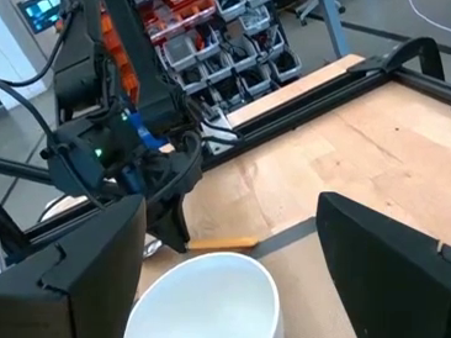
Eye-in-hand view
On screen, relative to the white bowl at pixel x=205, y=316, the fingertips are higher.
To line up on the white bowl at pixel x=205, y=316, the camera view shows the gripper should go down.
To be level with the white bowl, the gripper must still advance 22.5 cm.
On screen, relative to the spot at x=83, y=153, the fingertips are lower.
